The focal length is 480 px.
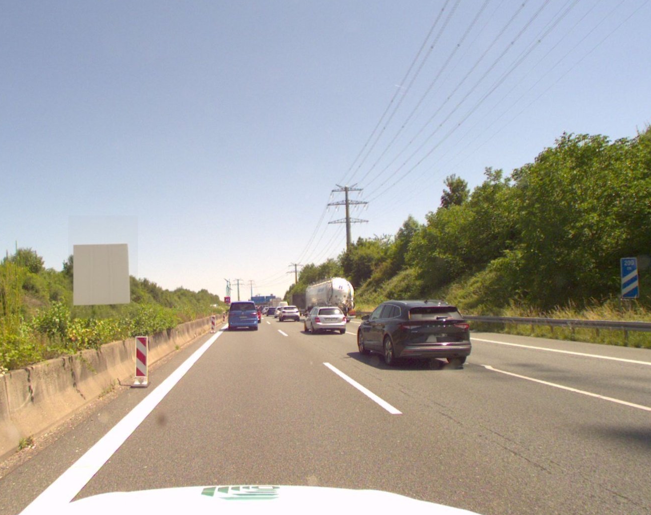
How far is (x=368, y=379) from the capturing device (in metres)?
9.93

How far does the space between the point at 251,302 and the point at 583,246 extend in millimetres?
17342

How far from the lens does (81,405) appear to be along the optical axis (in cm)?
657

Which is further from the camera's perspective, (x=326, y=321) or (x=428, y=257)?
(x=428, y=257)

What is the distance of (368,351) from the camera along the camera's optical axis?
14.6 meters

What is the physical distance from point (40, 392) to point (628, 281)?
2123cm

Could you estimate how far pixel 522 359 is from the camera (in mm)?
13633

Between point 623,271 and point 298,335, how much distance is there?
43.2 ft

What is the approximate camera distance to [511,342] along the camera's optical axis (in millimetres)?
19340

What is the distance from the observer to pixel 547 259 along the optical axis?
26.6 meters

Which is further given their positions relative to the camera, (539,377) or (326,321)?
(326,321)

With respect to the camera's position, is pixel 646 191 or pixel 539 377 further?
pixel 646 191

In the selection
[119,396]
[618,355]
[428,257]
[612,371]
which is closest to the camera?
[119,396]

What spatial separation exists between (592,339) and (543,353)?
5.16 meters

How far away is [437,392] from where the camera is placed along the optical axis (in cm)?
849

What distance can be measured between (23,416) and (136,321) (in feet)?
22.1

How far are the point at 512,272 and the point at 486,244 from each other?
1644 cm

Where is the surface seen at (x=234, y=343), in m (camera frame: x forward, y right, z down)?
(19.49, -3.88, 3.52)

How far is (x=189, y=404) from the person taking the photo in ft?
23.7

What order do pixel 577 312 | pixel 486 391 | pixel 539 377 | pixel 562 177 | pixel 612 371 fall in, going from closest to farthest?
pixel 486 391
pixel 539 377
pixel 612 371
pixel 577 312
pixel 562 177

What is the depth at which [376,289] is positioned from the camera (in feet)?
232

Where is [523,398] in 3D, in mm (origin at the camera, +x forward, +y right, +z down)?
(8129, 2983, 2213)

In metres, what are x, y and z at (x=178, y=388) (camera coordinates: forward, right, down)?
(8.60, -2.81, 2.43)
